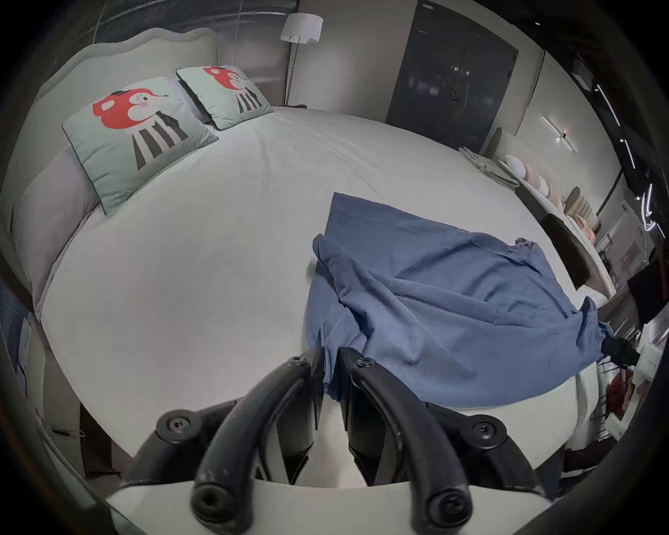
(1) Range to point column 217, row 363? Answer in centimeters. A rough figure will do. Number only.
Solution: 16
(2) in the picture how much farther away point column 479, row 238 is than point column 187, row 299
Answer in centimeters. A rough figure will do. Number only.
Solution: 10
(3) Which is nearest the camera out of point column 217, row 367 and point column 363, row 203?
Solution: point column 217, row 367
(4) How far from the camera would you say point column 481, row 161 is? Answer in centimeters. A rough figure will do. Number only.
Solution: 80
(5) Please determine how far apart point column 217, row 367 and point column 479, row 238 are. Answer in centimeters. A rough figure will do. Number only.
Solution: 42
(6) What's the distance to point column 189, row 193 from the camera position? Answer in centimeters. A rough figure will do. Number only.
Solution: 30
